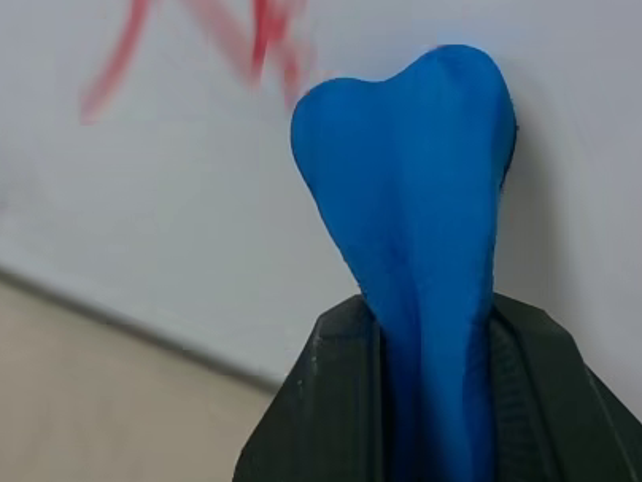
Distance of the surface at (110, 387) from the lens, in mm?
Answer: 169 millimeters
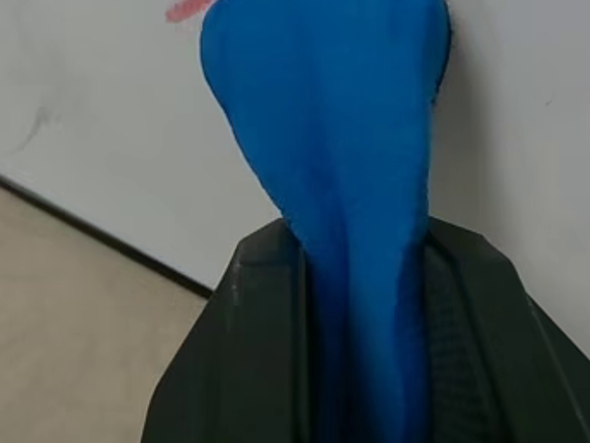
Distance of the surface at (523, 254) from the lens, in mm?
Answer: 118 millimeters
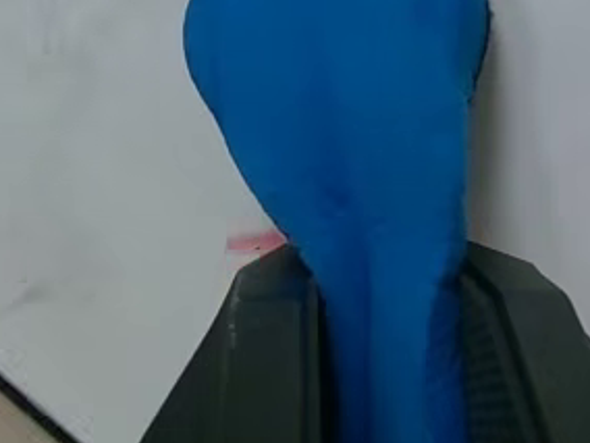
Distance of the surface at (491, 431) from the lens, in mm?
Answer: 73 millimeters
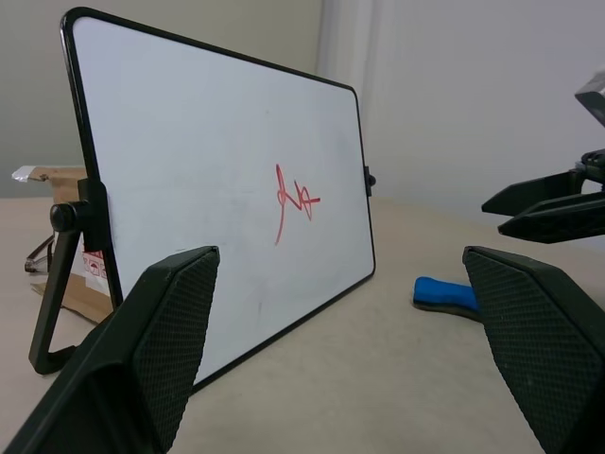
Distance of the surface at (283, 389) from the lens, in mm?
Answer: 209 millimeters
